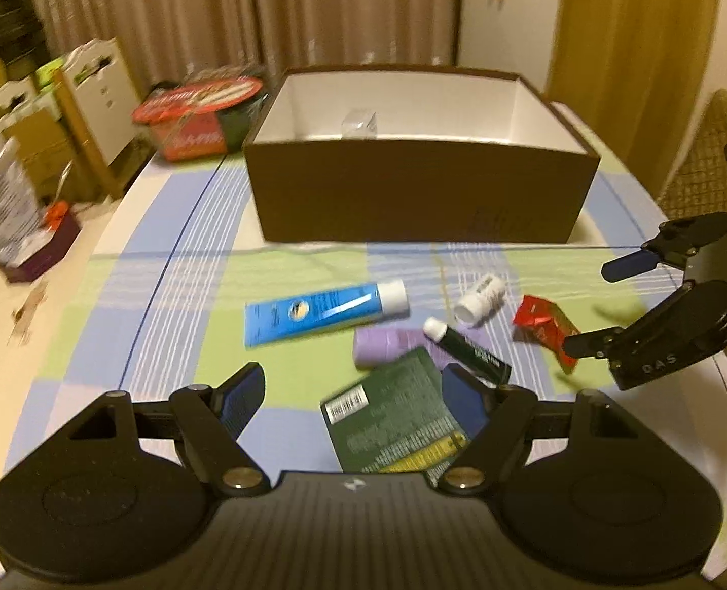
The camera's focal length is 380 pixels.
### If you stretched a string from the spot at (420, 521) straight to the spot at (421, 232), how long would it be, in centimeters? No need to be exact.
34 cm

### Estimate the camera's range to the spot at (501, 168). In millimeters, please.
310 mm

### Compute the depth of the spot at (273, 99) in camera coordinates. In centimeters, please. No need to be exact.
39 cm

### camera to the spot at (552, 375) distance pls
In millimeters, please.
277 mm

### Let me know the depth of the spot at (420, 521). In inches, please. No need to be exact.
2 in

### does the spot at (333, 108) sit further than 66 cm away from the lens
no

